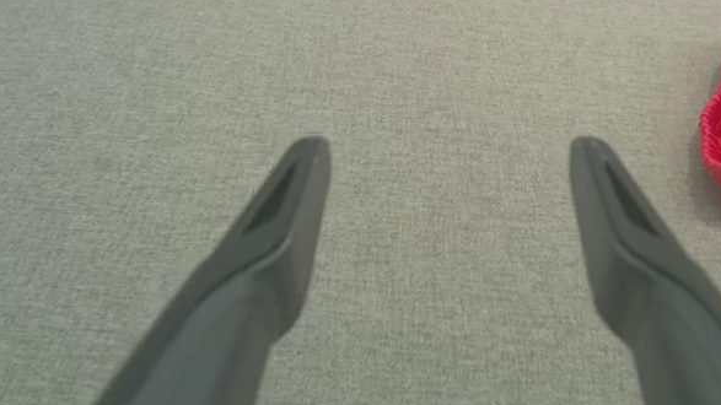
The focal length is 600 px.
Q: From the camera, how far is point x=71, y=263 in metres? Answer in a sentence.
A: Point x=71, y=263 appears at a camera distance of 0.220 m.
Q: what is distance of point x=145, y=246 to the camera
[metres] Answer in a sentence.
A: In this image, the depth of point x=145, y=246 is roughly 0.225 m.
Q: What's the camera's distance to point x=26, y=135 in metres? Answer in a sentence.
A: Point x=26, y=135 has a depth from the camera of 0.257 m.
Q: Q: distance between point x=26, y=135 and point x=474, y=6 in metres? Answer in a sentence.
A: The segment joining point x=26, y=135 and point x=474, y=6 has a length of 0.237 m.
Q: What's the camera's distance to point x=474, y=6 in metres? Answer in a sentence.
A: Point x=474, y=6 appears at a camera distance of 0.340 m.
